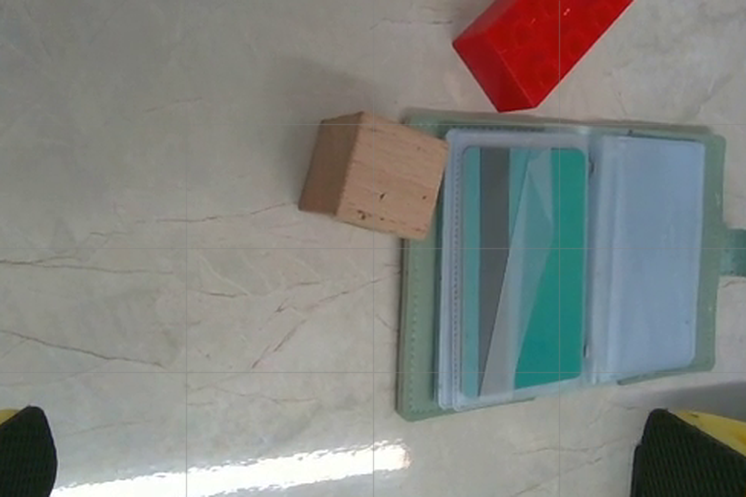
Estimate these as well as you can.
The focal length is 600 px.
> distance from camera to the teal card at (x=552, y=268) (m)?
Depth: 0.22 m.
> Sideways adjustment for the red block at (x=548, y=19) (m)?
Best guess: 0.07 m to the right.
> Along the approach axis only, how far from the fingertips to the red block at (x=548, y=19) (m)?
The red block at (x=548, y=19) is 0.14 m ahead.
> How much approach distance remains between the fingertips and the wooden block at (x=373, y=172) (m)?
It's 0.09 m.
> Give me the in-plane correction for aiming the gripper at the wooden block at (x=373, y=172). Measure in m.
I'd say 0.01 m to the right and 0.01 m up.
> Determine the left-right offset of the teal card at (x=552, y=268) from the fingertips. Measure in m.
About 0.08 m to the right, I think.
